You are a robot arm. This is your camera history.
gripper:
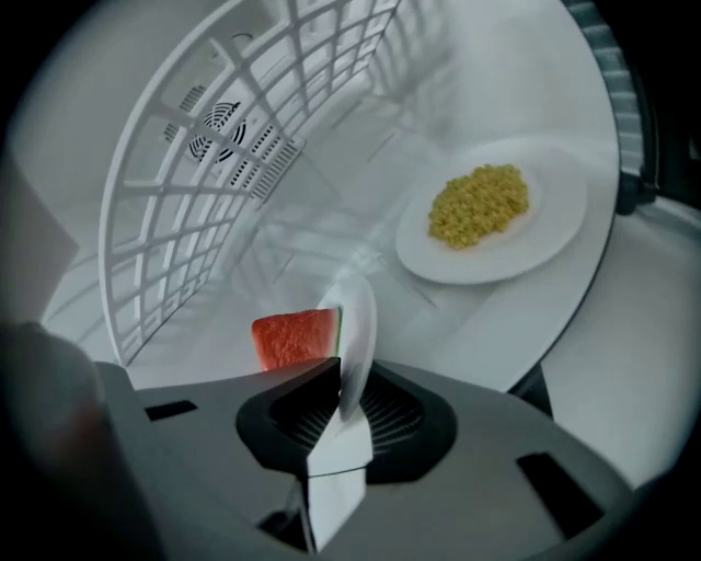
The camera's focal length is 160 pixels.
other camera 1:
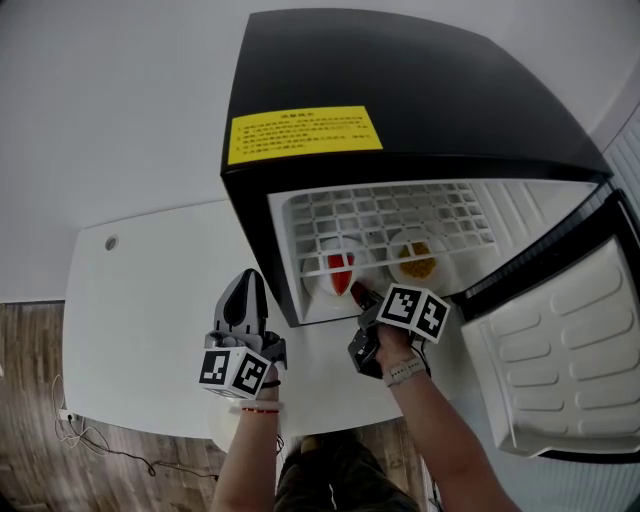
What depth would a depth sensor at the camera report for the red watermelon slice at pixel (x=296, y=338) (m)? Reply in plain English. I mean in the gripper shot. Along the camera's viewing axis, the red watermelon slice at pixel (x=296, y=338) is 0.120 m out.
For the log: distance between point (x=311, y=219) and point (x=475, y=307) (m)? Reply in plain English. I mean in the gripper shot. Point (x=311, y=219) and point (x=475, y=307) are 0.195 m apart.
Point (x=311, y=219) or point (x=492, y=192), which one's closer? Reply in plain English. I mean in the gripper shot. Of point (x=492, y=192) and point (x=311, y=219), the shallower in depth is point (x=492, y=192).
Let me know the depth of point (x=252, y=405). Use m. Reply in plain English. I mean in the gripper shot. In camera coordinates, point (x=252, y=405) has a depth of 0.047 m.
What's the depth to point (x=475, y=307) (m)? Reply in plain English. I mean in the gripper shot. The depth of point (x=475, y=307) is 0.076 m.
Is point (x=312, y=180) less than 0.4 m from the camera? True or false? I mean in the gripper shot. True
